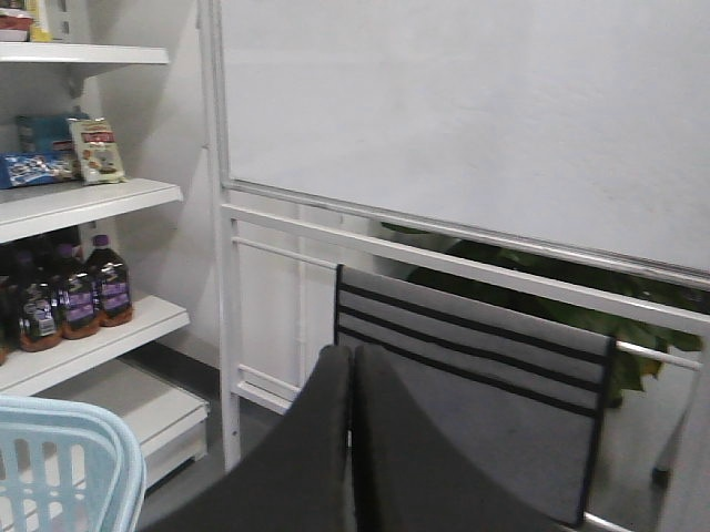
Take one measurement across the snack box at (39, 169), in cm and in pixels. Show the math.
Actual size: about 6.8 cm
Edges: (39, 153), (40, 184)
Size in the image = sqrt((40 - 39)^2 + (184 - 153)^2) = 31 px
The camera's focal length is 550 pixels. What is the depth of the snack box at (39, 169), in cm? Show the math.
Depth = focal length * actual size / size in the image = 550 * 6.8 / 31 = 120.6 cm
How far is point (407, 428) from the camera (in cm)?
8.3
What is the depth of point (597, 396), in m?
0.674
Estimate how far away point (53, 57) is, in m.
0.996
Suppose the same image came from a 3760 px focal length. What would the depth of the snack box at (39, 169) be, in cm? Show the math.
Depth = focal length * actual size / size in the image = 3760 * 6.8 / 31 = 824.8 cm
